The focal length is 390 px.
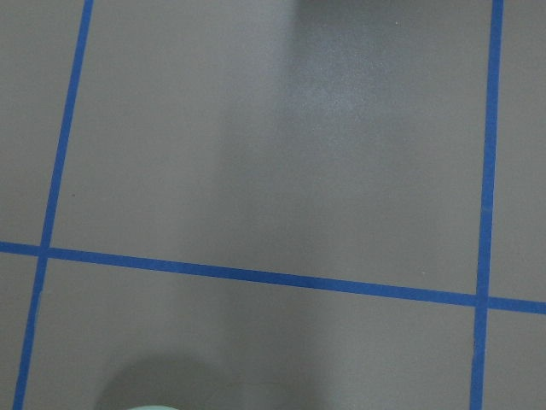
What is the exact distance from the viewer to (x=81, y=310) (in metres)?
0.368

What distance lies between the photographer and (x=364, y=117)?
0.363 m

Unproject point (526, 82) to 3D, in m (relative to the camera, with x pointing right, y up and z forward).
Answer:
(0.228, 0.109, 0.352)

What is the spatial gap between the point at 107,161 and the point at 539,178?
1.299 ft

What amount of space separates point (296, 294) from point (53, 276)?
0.760ft

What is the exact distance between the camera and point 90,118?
0.388 meters

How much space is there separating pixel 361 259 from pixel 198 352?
168mm

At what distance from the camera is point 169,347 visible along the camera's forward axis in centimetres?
35.7

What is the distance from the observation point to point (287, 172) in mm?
364

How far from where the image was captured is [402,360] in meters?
0.337

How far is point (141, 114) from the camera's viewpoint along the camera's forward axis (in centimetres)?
38.4

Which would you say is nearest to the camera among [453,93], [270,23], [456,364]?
[456,364]

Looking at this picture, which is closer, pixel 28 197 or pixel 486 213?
pixel 486 213

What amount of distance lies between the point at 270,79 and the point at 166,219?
0.165 m

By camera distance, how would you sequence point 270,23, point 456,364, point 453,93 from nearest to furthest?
point 456,364
point 453,93
point 270,23

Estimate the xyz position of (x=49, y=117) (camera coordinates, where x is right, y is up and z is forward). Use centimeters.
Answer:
(-22.3, 8.6, 39.3)

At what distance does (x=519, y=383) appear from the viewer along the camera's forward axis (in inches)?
12.83

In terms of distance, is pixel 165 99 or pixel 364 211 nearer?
pixel 364 211

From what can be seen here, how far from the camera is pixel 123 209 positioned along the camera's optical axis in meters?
0.375

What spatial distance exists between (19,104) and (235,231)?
25.8cm

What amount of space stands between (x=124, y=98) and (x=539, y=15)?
397mm

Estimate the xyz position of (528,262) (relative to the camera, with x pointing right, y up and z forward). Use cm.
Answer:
(21.8, -5.0, 33.6)

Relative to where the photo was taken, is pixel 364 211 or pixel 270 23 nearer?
pixel 364 211
